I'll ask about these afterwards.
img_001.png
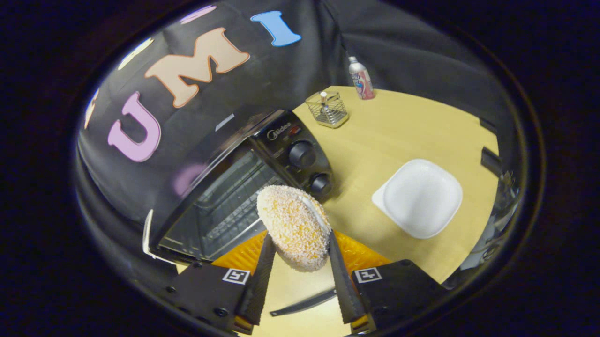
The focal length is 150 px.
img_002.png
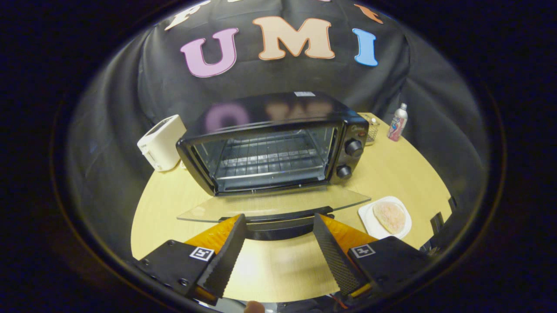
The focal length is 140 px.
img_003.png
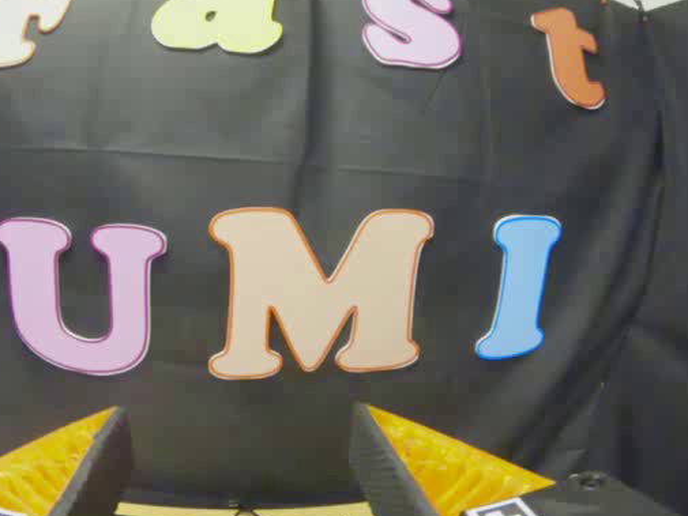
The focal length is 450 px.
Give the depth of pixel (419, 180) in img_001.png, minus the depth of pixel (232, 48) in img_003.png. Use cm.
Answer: -45.1 cm
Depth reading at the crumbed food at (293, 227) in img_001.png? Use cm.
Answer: 11.5 cm
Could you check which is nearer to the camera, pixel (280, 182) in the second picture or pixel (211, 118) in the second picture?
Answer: Pixel (211, 118) in the second picture
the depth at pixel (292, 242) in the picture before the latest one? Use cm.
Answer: 23.6 cm
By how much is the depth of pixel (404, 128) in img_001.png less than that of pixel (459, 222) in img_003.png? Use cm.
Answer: 47.0 cm
